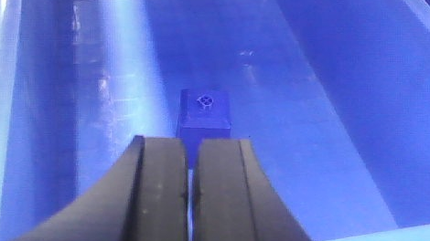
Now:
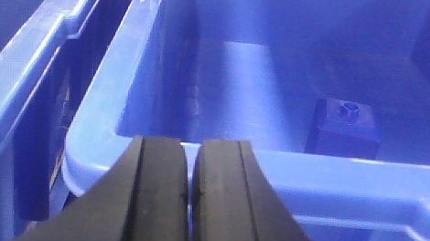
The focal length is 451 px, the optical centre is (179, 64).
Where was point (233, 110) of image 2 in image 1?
[115, 85]
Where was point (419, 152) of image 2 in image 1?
[273, 97]
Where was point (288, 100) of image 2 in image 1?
[164, 63]
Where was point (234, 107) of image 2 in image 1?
[116, 82]
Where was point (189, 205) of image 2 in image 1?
on the gripper
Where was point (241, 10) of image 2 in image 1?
out of view
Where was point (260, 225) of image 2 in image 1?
on the gripper
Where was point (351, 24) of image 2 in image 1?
out of view
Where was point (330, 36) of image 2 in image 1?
out of view
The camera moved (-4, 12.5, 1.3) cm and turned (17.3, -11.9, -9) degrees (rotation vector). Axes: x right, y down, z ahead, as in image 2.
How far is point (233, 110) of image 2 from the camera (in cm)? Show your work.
In image 1: (115, 85)
Lens distortion: small
Without the rotation = (115, 85) rotated by (-17.3, 11.9, 9) degrees = (195, 223)
Parallax in y = 223 - 110 = 113 px
Pixels from centre = 223 - 64 = 159 px
Depth = (focal length * move down - pixels from centre * move ahead) / parallax = (451 * 12.5 - 159 * 1.3) / 113 = (5637.5 - 206.7) / 113 = 5430.8 / 113 = 48.1 cm
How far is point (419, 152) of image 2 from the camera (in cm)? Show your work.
In image 1: (273, 97)
Lens distortion: small
Without the rotation = (273, 97) rotated by (-17.3, 11.9, 9) degrees = (370, 275)
Parallax in y = 275 - 152 = 123 px
Pixels from centre = 275 - 64 = 211 px
Depth = (focal length * move down - pixels from centre * move ahead) / parallax = (451 * 12.5 - 211 * 1.3) / 123 = (5637.5 - 274.3) / 123 = 5363.2 / 123 = 43.6 cm
